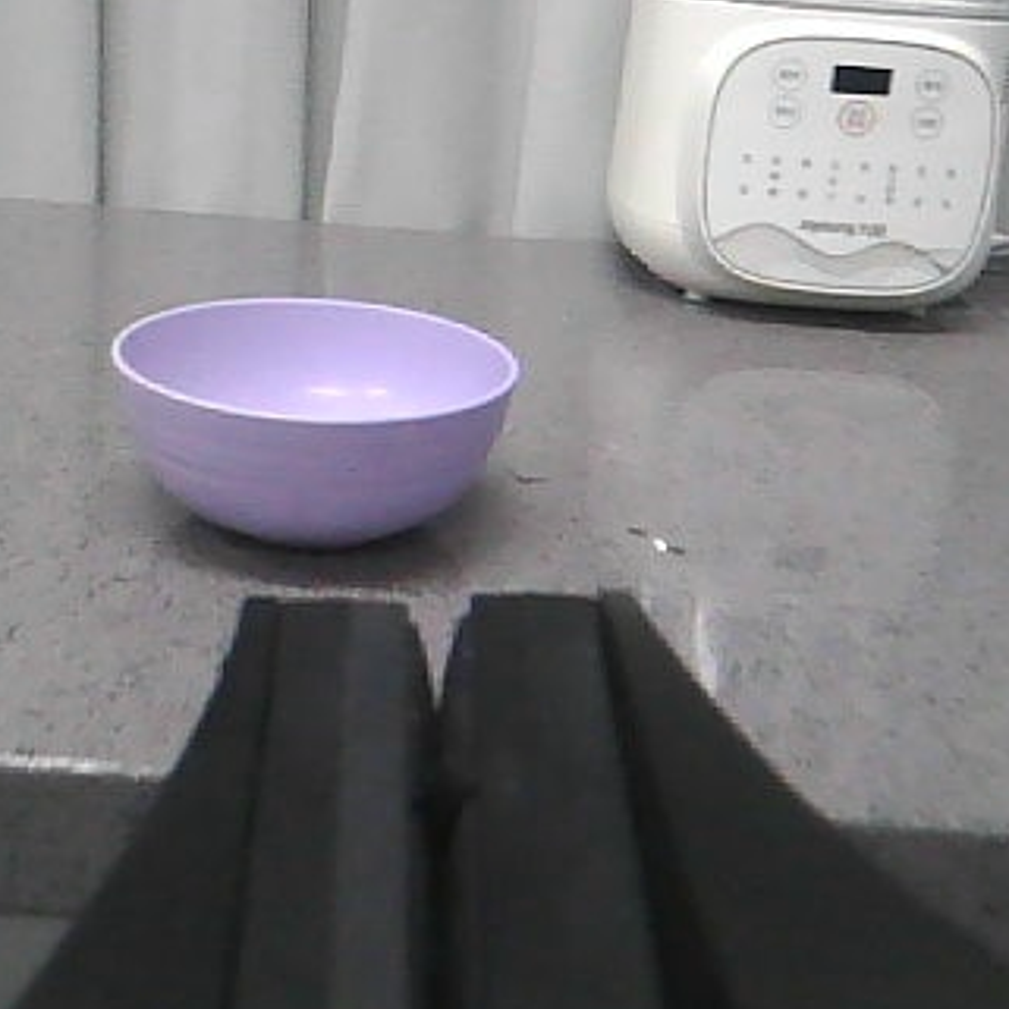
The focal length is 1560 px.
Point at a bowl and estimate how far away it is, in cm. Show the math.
Pixel: (322, 438)
Opposite edges: (130, 422), (501, 422)
Span in pixels = 501 - 130 = 371 px
True span: about 11.5 cm
Depth = focal length * true span / span in pixels = 1560 * 11.5 / 371 = 48.4 cm
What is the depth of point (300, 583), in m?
0.47
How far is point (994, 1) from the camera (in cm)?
81.8
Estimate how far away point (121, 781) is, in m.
0.37
